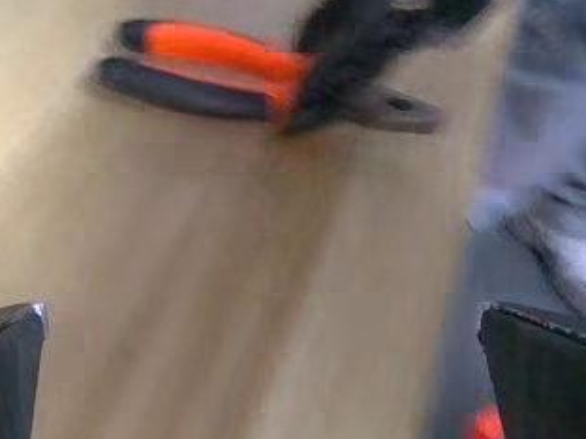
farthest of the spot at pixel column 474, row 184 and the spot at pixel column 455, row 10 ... spot at pixel column 474, row 184
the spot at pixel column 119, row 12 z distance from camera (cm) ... 39.8
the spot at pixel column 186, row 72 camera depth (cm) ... 36.8
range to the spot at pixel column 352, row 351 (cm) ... 28.3
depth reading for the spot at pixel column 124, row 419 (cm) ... 24.1
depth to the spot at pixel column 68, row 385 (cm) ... 24.3
